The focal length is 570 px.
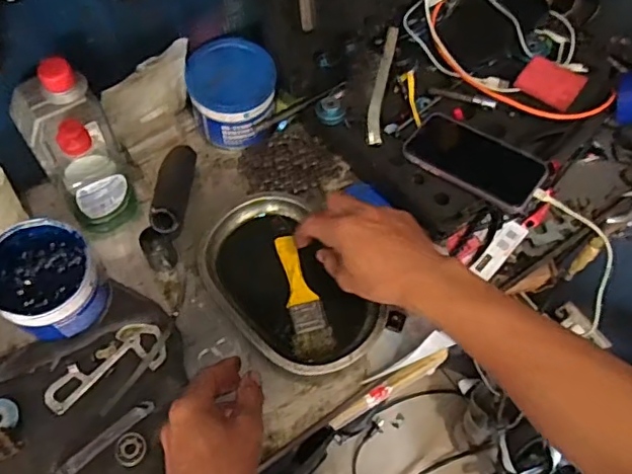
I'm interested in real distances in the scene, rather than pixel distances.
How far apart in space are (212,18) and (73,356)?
404 mm

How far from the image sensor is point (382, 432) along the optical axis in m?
1.344

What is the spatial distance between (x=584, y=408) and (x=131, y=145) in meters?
0.580

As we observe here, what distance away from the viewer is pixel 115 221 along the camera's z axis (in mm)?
659

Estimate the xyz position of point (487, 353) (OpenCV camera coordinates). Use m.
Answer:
(0.134, 0.091, 0.444)

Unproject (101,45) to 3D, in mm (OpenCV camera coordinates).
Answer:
(-222, -199, 590)

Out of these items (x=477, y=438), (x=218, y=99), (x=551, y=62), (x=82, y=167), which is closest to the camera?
(x=82, y=167)

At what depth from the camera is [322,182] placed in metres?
0.695

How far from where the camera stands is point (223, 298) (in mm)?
608

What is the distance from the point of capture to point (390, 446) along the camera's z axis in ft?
4.383

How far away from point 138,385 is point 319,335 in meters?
0.191

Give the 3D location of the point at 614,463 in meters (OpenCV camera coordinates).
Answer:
(0.197, 0.149, 0.375)

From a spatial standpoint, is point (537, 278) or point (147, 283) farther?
point (537, 278)

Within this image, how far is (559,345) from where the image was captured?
16.21 inches

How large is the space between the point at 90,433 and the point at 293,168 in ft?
1.205

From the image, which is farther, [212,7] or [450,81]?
[450,81]

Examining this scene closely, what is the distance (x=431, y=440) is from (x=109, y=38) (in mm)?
1137

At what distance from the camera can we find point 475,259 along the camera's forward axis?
25.37 inches

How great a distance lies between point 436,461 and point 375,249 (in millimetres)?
1009

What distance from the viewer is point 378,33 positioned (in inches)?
28.99

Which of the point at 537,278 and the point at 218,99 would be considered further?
the point at 537,278

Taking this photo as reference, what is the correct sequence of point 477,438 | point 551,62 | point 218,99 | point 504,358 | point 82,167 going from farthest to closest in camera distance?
1. point 477,438
2. point 551,62
3. point 218,99
4. point 82,167
5. point 504,358

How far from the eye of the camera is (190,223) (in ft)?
2.196
